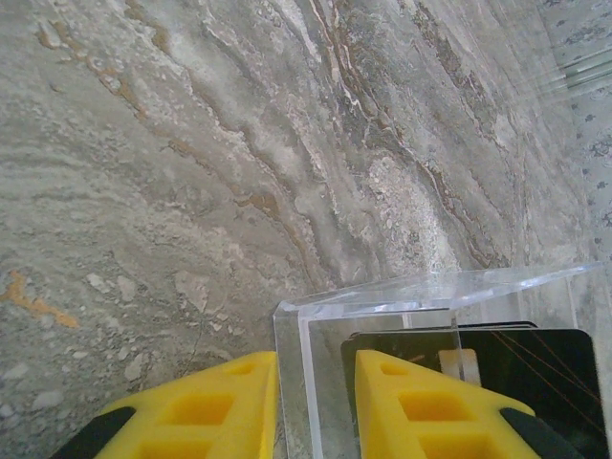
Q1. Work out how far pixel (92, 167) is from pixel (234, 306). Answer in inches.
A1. 1.9

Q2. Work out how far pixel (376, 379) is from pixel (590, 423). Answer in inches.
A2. 2.2

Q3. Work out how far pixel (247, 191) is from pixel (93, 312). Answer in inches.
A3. 2.0

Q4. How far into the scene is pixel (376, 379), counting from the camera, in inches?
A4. 2.9

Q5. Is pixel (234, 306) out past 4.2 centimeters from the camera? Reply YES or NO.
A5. YES

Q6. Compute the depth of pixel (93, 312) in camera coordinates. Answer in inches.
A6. 3.0

